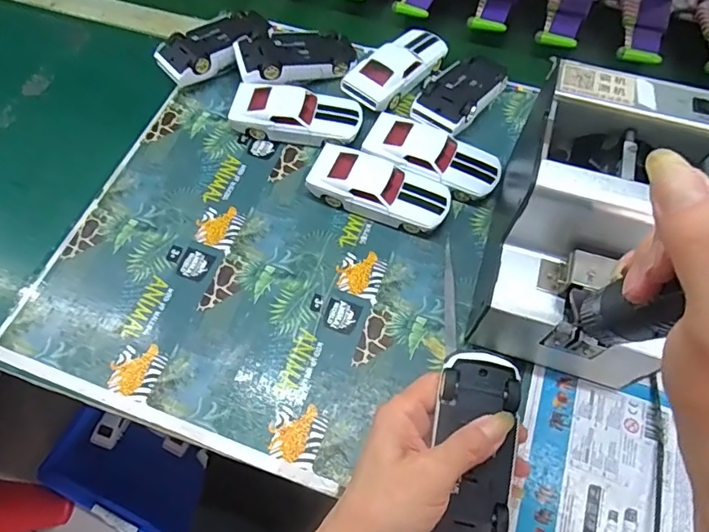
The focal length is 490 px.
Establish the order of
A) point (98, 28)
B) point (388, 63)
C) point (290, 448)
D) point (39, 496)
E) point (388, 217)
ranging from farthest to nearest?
point (39, 496) → point (98, 28) → point (388, 63) → point (388, 217) → point (290, 448)

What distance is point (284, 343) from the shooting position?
402mm

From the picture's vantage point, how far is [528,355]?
1.310ft

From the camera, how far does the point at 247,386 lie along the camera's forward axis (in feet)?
1.26

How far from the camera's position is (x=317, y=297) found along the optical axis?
0.42 metres

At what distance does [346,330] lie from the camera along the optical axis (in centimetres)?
40.8

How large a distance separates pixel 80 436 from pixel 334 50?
94.8 cm

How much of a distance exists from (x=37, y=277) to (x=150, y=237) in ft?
0.34

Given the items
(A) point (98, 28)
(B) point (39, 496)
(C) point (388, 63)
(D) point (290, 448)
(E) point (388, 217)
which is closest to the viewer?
(D) point (290, 448)

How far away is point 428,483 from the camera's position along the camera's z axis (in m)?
0.28

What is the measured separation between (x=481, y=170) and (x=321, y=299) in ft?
0.63

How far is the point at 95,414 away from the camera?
101.6 cm

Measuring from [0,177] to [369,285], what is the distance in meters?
0.39

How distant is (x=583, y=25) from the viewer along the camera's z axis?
565 mm

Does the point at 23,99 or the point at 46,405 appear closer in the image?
the point at 23,99

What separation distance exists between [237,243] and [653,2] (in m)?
0.54

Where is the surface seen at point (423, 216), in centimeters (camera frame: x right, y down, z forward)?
(6.2, -4.4, 43.6)

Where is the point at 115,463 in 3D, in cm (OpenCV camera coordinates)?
(-50.9, 41.9, 102.4)

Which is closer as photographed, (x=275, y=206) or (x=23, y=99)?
(x=275, y=206)

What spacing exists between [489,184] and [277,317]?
0.23 metres

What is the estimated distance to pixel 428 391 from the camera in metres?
0.33

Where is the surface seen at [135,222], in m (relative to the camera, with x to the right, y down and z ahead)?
(-0.205, -0.041, 0.449)
